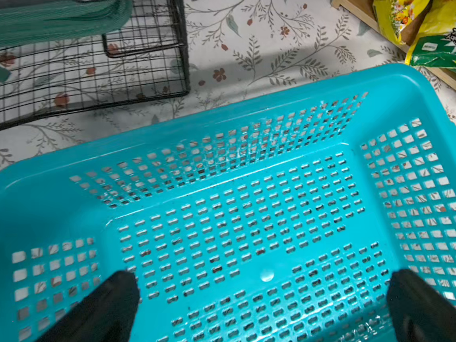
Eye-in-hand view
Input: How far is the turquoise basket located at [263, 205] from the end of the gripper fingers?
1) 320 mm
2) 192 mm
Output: 2) 192 mm
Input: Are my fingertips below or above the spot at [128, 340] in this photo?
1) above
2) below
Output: 1) above
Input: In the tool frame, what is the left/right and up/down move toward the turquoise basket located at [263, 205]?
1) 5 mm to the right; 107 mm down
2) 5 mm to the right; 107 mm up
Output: 1) 5 mm to the right; 107 mm down
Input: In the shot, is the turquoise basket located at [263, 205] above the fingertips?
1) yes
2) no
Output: 1) yes
